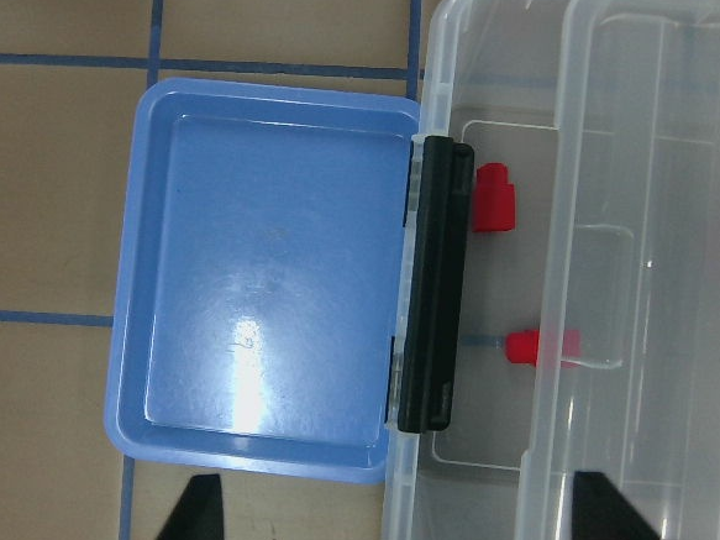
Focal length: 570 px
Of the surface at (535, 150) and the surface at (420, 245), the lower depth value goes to the surface at (420, 245).
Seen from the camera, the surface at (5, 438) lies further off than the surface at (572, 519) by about 37.8 cm.
